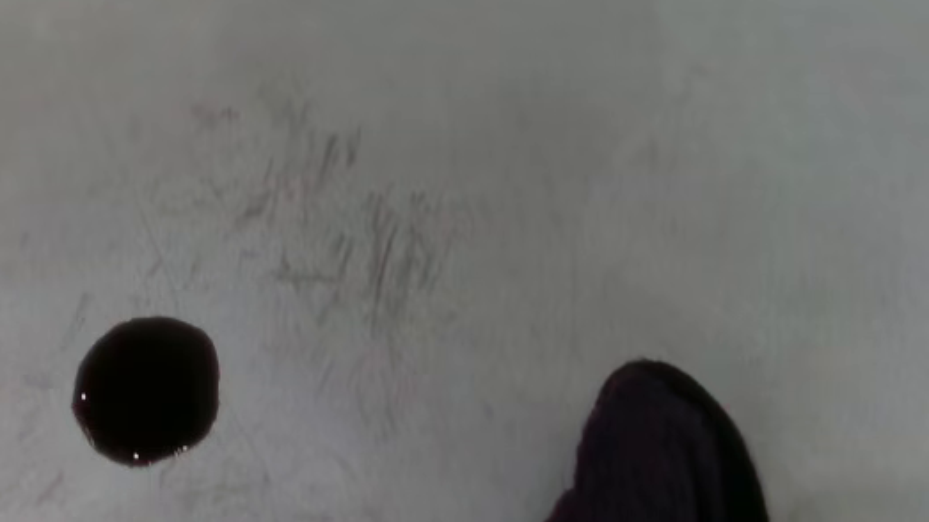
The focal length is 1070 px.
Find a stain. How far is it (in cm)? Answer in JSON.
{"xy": [150, 391], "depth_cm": 22.7}
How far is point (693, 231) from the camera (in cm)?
23.5
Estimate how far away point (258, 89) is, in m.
0.254
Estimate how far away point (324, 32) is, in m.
0.260
